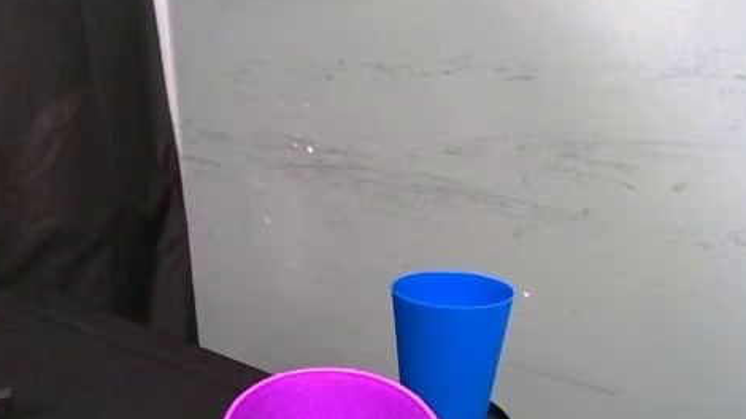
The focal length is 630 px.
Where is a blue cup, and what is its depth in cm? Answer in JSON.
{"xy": [451, 315], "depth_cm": 30.2}
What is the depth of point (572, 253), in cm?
66.7
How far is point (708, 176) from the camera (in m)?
0.565
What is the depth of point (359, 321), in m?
0.895
